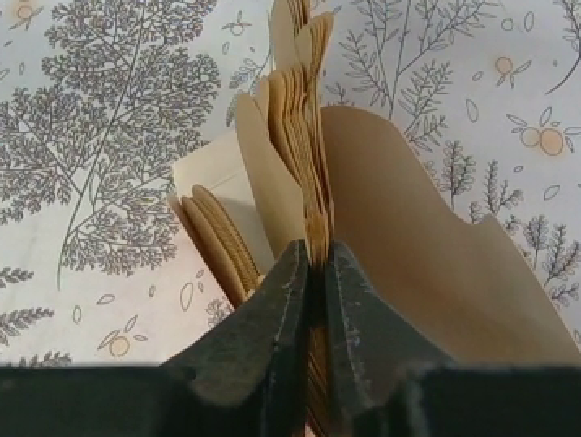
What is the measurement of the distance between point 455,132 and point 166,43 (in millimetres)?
138

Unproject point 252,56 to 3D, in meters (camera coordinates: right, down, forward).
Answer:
(-0.017, -0.075, 0.289)

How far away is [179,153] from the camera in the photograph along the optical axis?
0.277m

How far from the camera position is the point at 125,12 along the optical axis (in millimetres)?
293

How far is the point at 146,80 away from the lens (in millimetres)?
284

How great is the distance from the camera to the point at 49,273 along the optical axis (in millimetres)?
263

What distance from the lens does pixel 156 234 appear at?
0.268m

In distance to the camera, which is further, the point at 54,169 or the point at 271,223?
the point at 54,169

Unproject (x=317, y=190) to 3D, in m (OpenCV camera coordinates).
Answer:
(0.006, -0.007, 0.150)

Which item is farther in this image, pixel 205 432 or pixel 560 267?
pixel 560 267

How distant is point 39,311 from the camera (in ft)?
0.849

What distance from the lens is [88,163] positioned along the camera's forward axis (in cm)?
27.4

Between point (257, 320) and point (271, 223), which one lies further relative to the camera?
point (271, 223)

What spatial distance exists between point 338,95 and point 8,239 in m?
0.153

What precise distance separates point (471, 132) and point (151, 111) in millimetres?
144

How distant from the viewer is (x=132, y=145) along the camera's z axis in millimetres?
277

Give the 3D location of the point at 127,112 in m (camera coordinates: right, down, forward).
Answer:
(-0.071, -0.046, 0.280)

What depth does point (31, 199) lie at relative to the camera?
0.270 metres

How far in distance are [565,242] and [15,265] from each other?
0.232m

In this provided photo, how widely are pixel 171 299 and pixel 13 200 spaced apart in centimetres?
7.9

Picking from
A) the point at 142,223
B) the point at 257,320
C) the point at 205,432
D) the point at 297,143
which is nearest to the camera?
the point at 205,432

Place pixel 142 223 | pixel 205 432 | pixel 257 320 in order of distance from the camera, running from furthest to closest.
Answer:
pixel 142 223 → pixel 257 320 → pixel 205 432

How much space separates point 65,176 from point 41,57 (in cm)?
5.8
